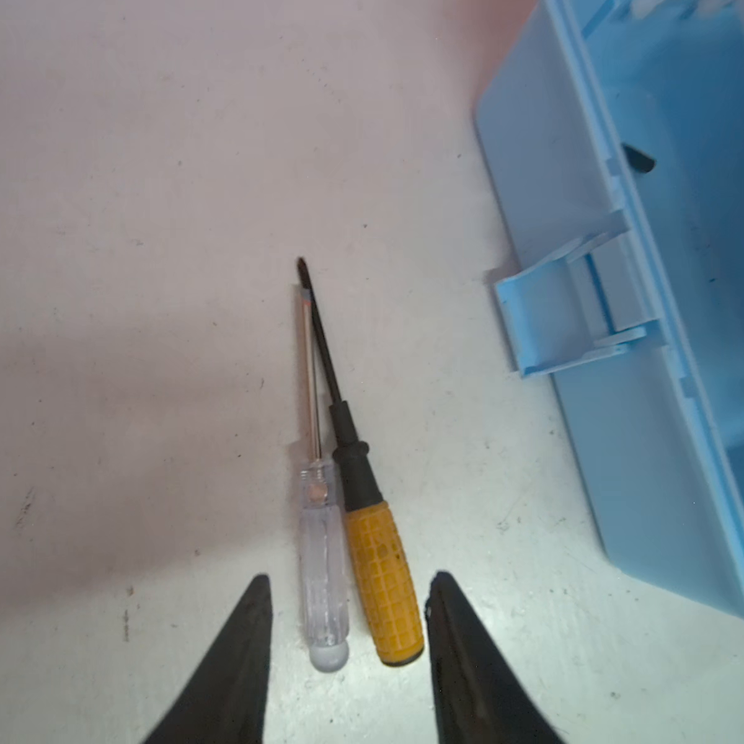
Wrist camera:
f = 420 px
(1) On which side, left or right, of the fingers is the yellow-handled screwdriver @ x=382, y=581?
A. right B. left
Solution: A. right
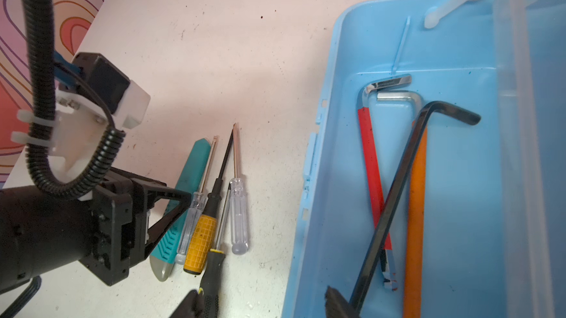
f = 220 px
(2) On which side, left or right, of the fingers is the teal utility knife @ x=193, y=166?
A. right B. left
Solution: B. left
